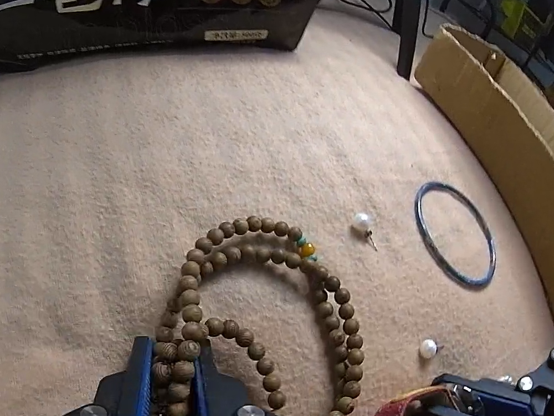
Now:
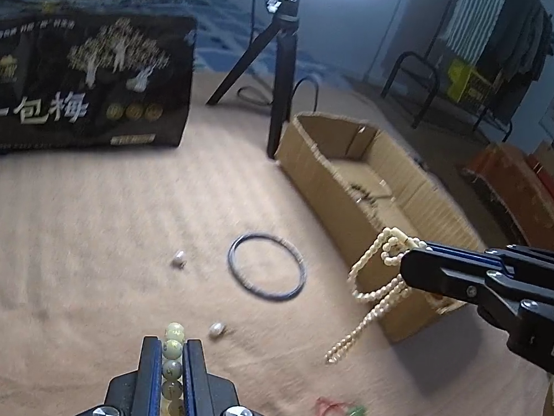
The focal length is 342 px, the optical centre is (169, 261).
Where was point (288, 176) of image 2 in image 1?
[435, 103]
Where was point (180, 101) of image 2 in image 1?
out of view
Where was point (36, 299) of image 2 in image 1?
[127, 324]
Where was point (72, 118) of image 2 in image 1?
[144, 0]
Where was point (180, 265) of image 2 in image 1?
[367, 236]
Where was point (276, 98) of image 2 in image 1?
[403, 0]
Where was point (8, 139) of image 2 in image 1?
[37, 45]
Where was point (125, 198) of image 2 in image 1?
[250, 120]
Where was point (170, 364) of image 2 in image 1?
moved
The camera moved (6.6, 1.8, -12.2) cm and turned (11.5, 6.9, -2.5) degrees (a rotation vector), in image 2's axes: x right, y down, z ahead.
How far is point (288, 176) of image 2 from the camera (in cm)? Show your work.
Match in image 1: (435, 103)
Lens distortion: too large to triangulate
Depth by eye ~ 36.4 cm
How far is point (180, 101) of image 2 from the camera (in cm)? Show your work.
Match in image 1: out of view, so can't triangulate
Depth by eye ~ 32.5 cm
